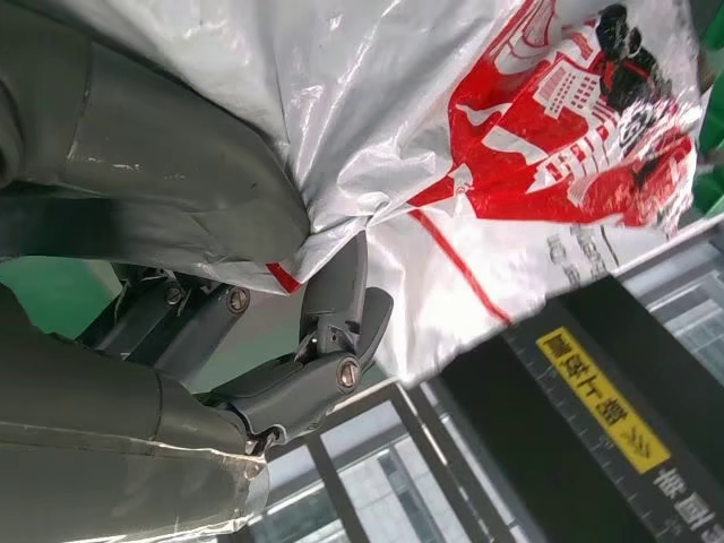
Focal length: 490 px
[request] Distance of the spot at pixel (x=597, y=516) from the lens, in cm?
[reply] I'd say 25.2 cm.
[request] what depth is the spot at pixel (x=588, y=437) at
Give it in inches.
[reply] The camera is 10.8 in from the spot at pixel (x=588, y=437).
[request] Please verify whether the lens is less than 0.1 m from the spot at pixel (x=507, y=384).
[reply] no
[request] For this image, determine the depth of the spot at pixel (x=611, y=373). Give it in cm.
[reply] Depth: 29.2 cm.
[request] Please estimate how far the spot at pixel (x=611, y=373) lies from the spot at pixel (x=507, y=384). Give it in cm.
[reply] They're about 5.9 cm apart.
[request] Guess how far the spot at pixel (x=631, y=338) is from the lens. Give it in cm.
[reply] Somewhere near 30.3 cm.
